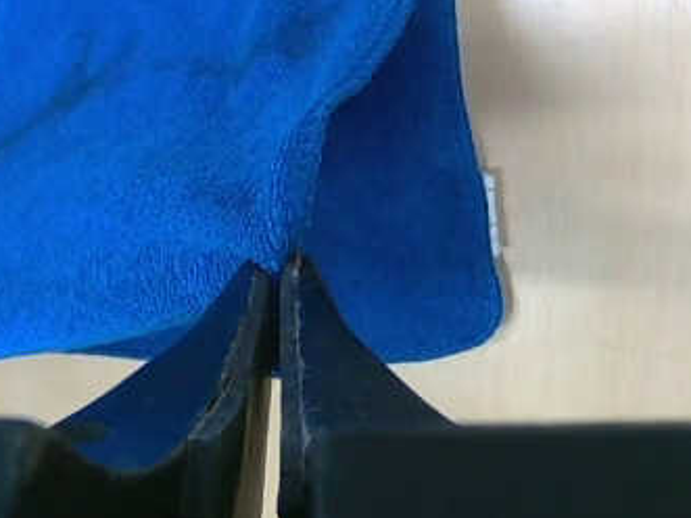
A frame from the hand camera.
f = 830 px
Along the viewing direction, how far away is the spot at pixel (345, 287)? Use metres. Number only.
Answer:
0.263
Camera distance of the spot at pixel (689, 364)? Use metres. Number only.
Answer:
0.234
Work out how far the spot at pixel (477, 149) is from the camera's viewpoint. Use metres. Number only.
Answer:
0.241
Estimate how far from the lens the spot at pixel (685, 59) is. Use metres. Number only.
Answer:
0.214
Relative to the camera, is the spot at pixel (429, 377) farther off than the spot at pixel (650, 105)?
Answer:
Yep
